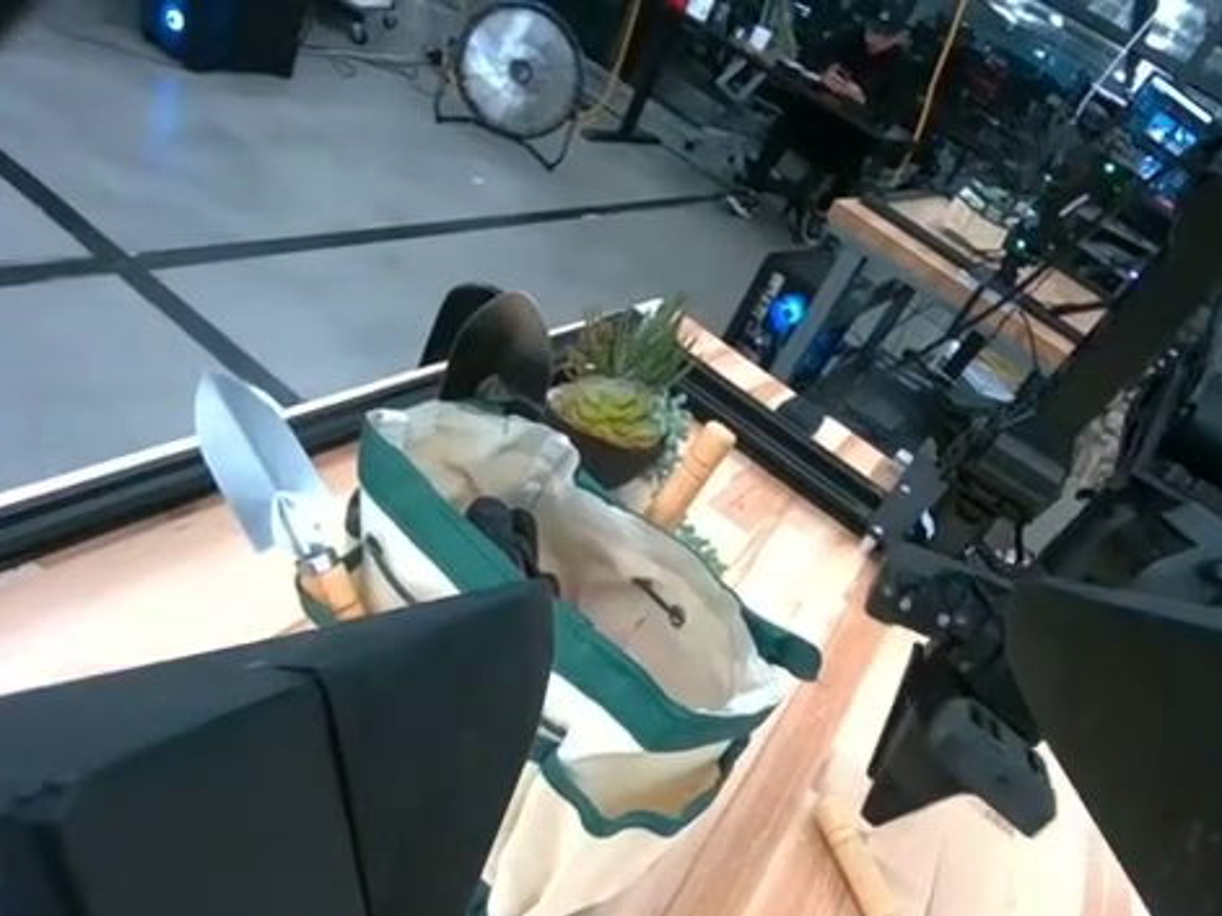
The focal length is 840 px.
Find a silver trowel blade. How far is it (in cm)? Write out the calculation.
Position in the image: (258, 463)
Endpoints: (206, 374), (309, 549)
Size in pixels = √((309 - 206)² + (549 - 374)²) = 203 px
Real size ≈ 7.6 cm
Depth = focal length · real size / size in pixels = 840 · 7.6 / 203 = 31.4 cm
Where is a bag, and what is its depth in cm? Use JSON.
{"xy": [644, 598], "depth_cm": 37.8}
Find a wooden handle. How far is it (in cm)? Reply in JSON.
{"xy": [841, 829], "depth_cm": 46.6}
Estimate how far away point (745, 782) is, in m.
0.476
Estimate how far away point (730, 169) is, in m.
4.291
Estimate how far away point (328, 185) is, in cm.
261.4
